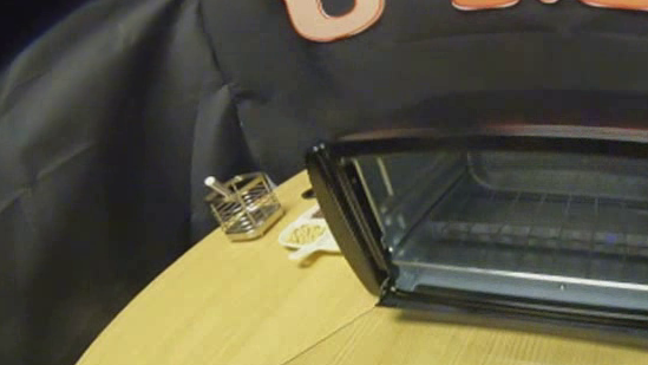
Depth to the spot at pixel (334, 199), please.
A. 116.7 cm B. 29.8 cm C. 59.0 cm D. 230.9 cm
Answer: B. 29.8 cm
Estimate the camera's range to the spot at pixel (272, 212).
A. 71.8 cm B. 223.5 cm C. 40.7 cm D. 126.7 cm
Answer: A. 71.8 cm
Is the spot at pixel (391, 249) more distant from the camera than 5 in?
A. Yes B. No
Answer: A. Yes
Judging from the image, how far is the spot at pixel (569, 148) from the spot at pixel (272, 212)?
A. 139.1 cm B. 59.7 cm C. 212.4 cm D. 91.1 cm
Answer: B. 59.7 cm
